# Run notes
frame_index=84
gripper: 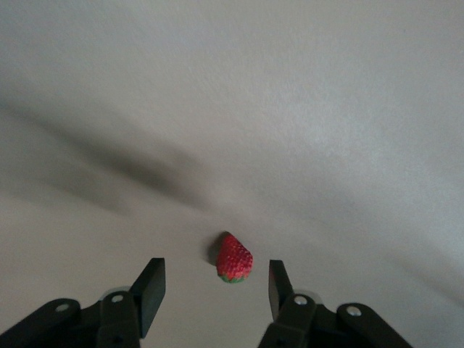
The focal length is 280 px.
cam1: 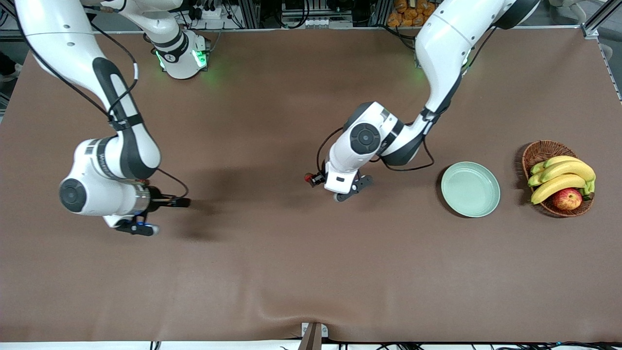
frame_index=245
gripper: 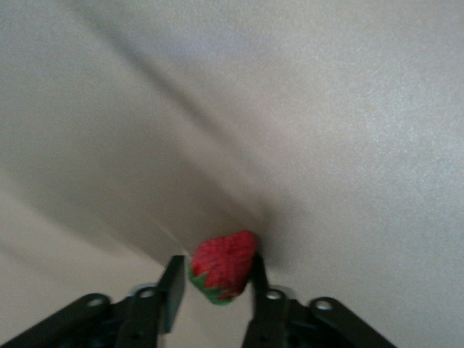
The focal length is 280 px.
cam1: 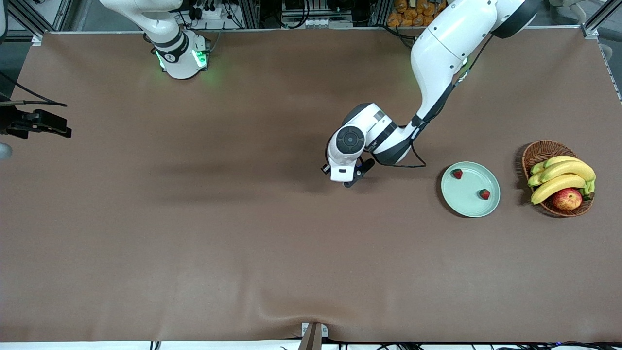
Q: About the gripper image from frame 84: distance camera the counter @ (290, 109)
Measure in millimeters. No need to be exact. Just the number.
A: 211
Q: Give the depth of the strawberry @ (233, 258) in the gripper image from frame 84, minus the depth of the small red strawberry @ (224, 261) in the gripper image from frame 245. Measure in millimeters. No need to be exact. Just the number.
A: 86
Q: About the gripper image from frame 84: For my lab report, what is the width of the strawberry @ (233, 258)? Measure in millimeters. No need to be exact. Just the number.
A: 30
